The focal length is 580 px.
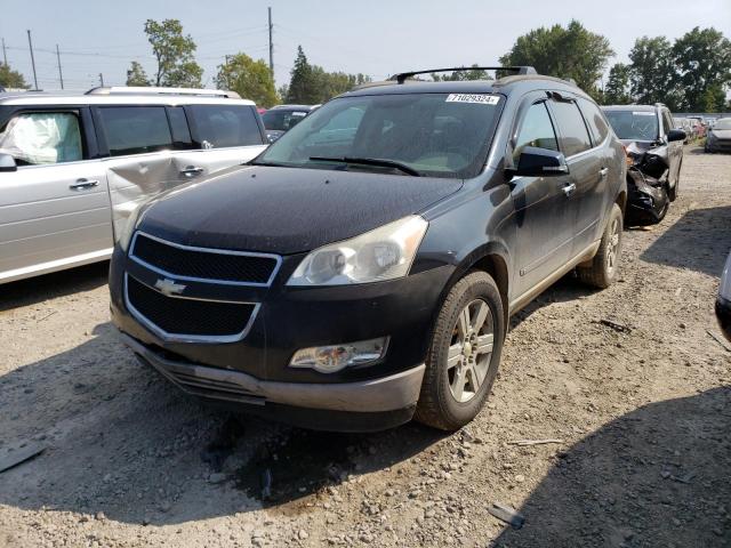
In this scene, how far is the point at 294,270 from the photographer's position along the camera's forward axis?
7.86 feet

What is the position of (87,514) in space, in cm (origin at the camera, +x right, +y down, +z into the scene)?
(-116, 101, 245)

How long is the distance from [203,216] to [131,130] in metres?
3.51

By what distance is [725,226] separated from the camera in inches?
321

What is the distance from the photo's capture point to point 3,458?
2816 mm

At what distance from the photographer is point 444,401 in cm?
275

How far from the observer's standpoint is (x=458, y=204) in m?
2.83

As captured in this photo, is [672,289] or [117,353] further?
[672,289]

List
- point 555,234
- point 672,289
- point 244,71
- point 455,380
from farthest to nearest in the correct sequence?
point 244,71 > point 672,289 > point 555,234 > point 455,380

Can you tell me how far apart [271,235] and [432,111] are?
5.29 ft

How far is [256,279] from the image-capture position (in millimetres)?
2412

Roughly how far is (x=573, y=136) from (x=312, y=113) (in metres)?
1.98

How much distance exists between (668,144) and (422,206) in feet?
26.0

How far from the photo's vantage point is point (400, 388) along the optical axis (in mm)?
2494

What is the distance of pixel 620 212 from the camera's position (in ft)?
18.5

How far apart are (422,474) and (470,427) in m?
0.49

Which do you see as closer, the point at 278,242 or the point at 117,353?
the point at 278,242

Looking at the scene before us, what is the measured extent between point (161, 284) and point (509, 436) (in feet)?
6.21

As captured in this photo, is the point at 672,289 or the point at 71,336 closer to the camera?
the point at 71,336

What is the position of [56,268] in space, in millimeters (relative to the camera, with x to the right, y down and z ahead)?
(-2725, -45, 5156)

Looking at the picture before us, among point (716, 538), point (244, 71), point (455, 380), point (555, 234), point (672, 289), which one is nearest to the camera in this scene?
point (716, 538)

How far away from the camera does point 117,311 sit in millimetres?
2963

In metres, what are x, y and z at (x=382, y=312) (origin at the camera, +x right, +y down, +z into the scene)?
(0.07, 0.16, 2.39)
